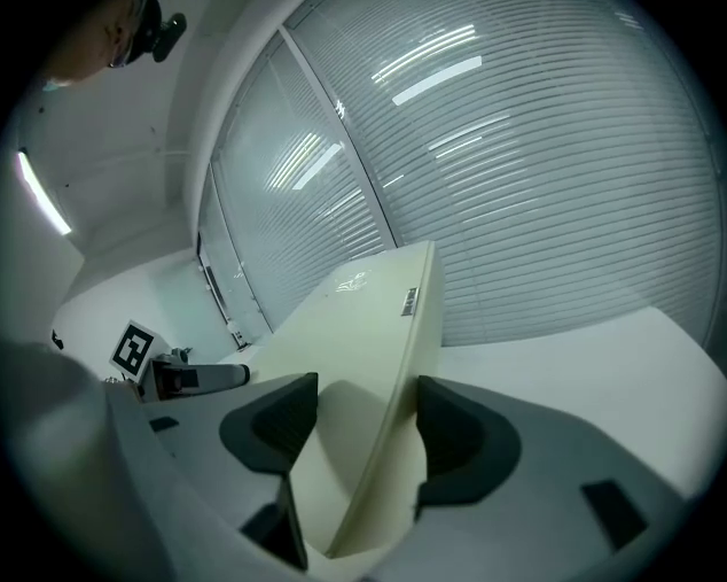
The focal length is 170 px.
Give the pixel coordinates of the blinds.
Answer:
(546, 183)

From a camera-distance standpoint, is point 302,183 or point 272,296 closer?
point 302,183

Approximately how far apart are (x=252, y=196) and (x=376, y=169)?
2.361ft

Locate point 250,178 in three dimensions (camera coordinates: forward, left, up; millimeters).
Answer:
(713, 589, 584)

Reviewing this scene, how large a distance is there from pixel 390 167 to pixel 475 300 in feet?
1.325

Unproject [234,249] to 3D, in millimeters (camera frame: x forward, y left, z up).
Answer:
(1052, 919, 293)

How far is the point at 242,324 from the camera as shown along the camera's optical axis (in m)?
1.596

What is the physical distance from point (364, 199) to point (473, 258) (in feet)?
1.079

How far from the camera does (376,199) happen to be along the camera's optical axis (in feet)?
1.336

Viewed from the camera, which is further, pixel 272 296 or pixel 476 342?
pixel 272 296

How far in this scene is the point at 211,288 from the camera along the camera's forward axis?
2274 mm

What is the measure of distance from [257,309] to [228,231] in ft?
1.999

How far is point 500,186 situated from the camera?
275 mm

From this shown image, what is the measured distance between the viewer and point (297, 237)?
2.177 feet

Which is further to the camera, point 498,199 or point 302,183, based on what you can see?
point 302,183

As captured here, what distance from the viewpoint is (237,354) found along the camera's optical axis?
1.464 metres

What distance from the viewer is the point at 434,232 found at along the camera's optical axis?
0.395 metres

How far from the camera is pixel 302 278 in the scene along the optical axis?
29.06 inches
